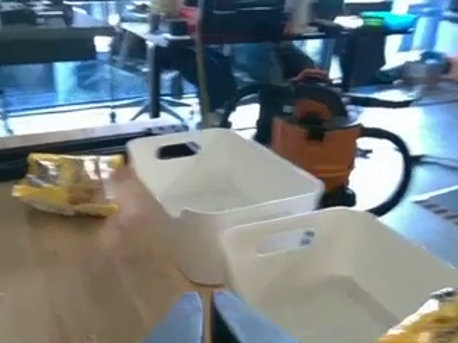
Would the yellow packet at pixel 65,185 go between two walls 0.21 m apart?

Yes

